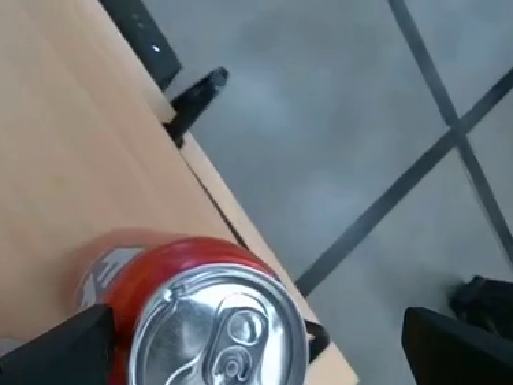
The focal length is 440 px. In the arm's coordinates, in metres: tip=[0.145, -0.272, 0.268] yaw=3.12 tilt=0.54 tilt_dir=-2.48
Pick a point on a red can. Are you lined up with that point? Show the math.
Red can: pixel (214, 358)
Where the gripper would land: (254, 315)
Gap right in the picture ≈ -0.012 m
Gap up in the picture ≈ -0.010 m
Picture right, in the arm's axes = (cos(yaw), sin(yaw)) = (cos(3.12), sin(3.12)) = (-1.000, 0.022)
Picture up, in the arm's axes = (-sin(yaw), cos(yaw)) = (-0.022, -1.000)
Move = gap right * picture right + gap up * picture up = -0.012 * (-1.000, 0.022) + (-0.010) * (-0.022, -1.000) = (0.012, 0.010) m
New position = tip + move = (0.145, -0.272) + (0.012, 0.010) = (0.157, -0.262) m
Length of the move = sqrt(0.012^2 + 0.010^2) = 0.016 m
Lined up (within 0.02 m)? 0.016 < 0.02, so yes
